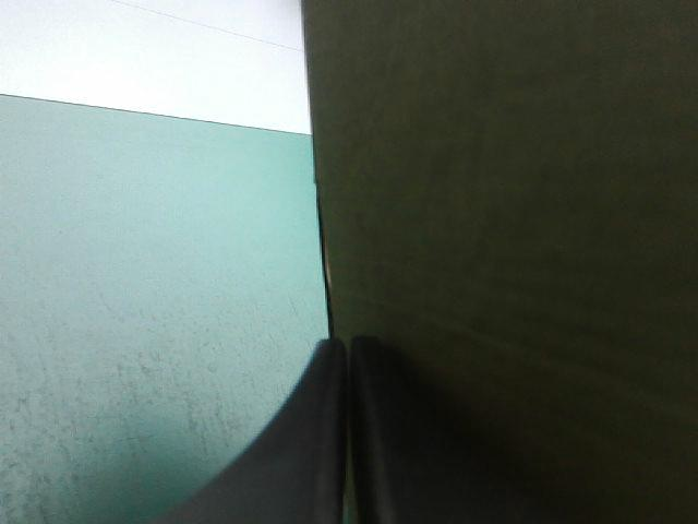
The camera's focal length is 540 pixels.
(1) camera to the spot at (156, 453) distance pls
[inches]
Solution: ~16.6in.
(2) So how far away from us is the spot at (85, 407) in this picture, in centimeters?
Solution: ~41.5cm.
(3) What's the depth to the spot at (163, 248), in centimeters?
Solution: ~54.9cm.
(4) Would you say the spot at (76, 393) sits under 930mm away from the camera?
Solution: Yes.
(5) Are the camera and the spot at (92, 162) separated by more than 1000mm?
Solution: No.
